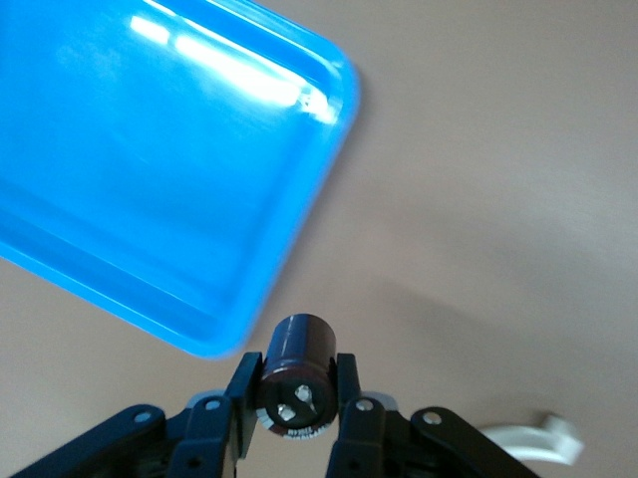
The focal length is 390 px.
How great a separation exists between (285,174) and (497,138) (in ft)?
0.52

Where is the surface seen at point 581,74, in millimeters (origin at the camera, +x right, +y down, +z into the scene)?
(178, -116, 263)

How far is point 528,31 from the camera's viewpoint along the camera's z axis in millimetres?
260

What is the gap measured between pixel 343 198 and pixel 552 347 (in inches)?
8.28

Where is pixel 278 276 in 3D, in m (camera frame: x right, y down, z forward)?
(-0.037, 0.028, 0.326)

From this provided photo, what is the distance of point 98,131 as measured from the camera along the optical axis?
31.4cm

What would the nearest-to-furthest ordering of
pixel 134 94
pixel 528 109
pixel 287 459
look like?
pixel 528 109
pixel 134 94
pixel 287 459

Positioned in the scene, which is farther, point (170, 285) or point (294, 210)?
point (170, 285)

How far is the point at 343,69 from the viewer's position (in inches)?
10.00

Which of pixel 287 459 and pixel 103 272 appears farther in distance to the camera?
pixel 287 459

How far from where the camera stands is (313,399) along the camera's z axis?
0.14m

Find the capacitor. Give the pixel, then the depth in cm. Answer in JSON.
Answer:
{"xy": [297, 377], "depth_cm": 13.4}

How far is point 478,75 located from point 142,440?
28.7cm

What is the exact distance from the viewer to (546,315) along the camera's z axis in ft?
1.01

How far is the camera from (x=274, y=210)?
0.989 feet

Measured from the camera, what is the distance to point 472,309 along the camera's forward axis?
31.4cm

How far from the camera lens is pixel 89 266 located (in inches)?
13.13

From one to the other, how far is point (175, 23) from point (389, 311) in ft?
0.91
